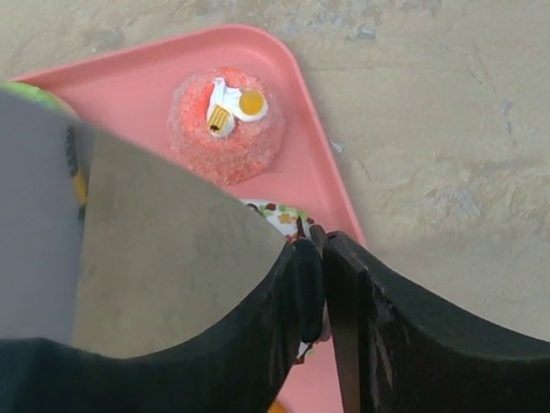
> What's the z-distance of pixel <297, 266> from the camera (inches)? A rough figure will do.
5 in
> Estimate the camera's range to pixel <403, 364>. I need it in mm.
77 mm
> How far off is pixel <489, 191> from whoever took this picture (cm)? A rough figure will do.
25 cm
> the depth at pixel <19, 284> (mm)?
222 mm
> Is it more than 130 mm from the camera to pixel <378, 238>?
yes
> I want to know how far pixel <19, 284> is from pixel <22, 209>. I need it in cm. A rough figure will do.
4 cm
